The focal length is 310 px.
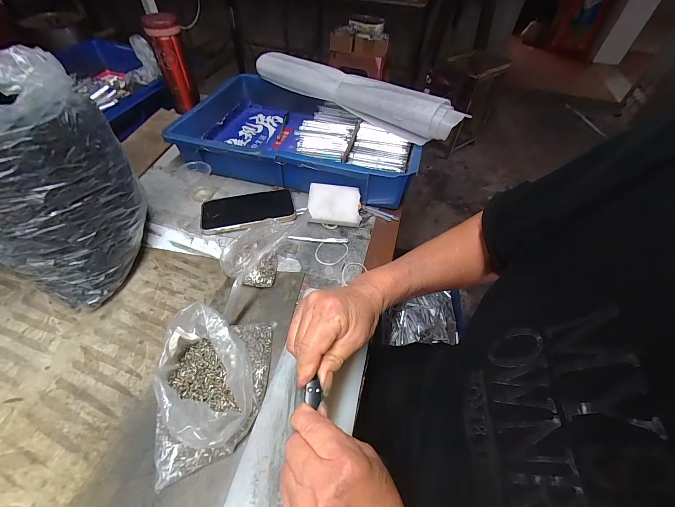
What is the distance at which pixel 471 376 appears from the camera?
24.6 cm

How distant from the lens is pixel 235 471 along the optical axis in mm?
277

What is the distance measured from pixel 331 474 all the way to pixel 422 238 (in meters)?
1.293

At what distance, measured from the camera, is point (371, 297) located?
289mm

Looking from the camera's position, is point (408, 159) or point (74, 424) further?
point (408, 159)

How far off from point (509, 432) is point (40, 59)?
1.763ft

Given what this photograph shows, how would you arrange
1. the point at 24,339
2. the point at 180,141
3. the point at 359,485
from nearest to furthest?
1. the point at 359,485
2. the point at 24,339
3. the point at 180,141

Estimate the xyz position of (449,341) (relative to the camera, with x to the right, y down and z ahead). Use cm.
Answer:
(36.3, 28.4, 99.1)

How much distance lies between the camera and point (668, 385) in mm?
141

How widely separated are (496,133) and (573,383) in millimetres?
1779

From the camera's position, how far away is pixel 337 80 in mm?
547

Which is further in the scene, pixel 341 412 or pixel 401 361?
pixel 401 361

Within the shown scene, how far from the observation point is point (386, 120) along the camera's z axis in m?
0.510

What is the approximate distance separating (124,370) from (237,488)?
0.178 meters

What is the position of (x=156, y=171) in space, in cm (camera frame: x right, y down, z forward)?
(-33.1, -15.1, 56.0)

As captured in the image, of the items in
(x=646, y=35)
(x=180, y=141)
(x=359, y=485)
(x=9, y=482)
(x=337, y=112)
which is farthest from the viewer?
(x=646, y=35)

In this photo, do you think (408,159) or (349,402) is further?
(408,159)

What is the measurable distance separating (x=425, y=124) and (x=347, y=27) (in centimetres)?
116.2

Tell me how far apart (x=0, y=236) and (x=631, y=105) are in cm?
256.3

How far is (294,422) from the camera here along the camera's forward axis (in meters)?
0.232

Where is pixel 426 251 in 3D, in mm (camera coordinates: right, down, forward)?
(99, -2, 342)

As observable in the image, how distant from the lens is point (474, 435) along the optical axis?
0.744 feet

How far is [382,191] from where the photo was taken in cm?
48.6
